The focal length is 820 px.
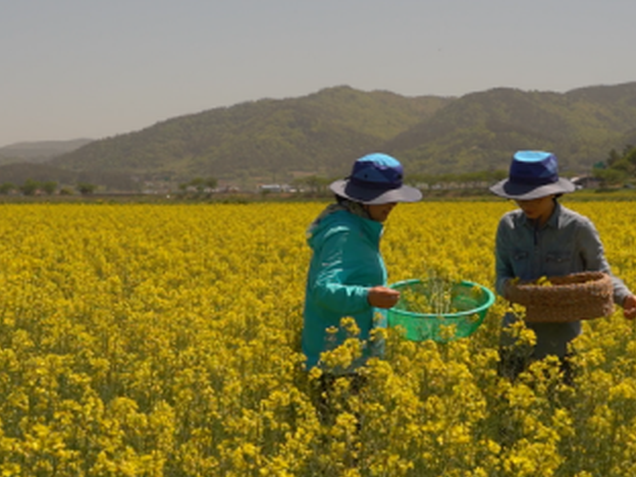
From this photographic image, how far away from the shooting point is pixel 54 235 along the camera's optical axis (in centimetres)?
1989

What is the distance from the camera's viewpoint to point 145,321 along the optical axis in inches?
291

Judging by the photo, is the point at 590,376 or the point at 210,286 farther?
the point at 210,286

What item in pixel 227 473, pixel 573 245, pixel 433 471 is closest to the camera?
pixel 227 473

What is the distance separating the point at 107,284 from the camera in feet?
35.8

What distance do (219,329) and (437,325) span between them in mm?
3170

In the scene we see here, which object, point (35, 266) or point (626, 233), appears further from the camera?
point (626, 233)

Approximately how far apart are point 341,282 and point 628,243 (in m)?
11.8

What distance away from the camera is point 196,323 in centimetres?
716

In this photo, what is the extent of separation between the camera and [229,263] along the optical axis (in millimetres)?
14005

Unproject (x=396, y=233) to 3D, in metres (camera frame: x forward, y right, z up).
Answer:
(18.46, 1.75, 0.11)

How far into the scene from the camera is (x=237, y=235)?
64.0 feet

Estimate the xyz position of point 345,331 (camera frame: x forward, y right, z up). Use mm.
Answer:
(5299, 175, -597)

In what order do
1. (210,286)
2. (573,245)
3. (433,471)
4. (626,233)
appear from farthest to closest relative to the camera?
(626,233), (210,286), (573,245), (433,471)

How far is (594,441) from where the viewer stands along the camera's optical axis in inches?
195

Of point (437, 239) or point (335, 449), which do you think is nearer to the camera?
point (335, 449)

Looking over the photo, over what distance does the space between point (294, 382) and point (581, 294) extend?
6.88 feet

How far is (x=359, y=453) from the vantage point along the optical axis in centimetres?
419

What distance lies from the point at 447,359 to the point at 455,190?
1969 inches

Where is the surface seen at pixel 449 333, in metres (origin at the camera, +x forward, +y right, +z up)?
(4.85, 0.77, -0.56)

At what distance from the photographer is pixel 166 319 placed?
7.75 meters

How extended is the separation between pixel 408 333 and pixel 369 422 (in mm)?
1367

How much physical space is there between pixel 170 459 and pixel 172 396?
1.64 m
